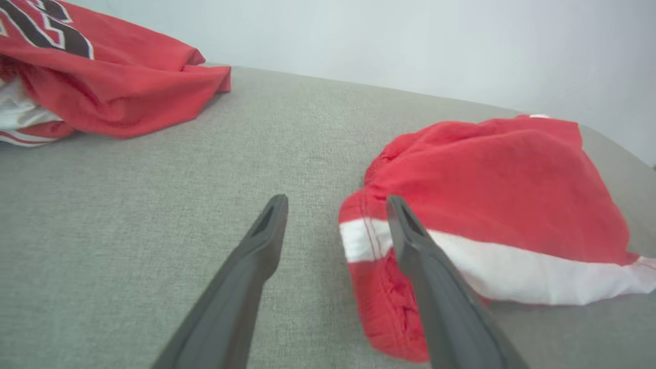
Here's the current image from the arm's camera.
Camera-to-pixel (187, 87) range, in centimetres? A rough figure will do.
roughly 23 centimetres
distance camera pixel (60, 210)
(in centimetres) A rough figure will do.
roughly 16 centimetres
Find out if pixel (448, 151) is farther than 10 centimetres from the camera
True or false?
true
